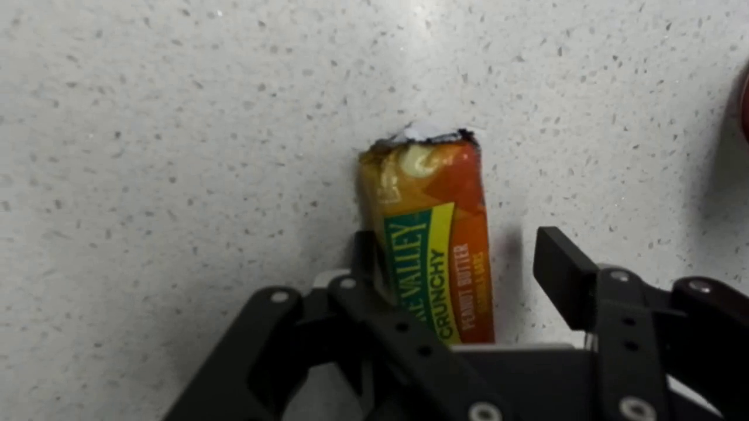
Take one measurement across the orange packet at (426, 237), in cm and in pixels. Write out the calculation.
Actual size ≈ 3.7 cm
Endpoints: (379, 242), (487, 231)
Size in the image = sqrt((487 - 379)^2 + (242 - 231)^2) = 109 px
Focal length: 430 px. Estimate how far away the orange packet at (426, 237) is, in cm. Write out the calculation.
Depth = focal length * actual size / size in the image = 430 * 3.7 / 109 = 14.6 cm
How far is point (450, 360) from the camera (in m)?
0.08
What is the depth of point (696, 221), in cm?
19.5
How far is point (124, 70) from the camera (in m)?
0.14
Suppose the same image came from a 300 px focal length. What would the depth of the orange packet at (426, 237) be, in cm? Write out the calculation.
Depth = focal length * actual size / size in the image = 300 * 3.7 / 109 = 10.2 cm
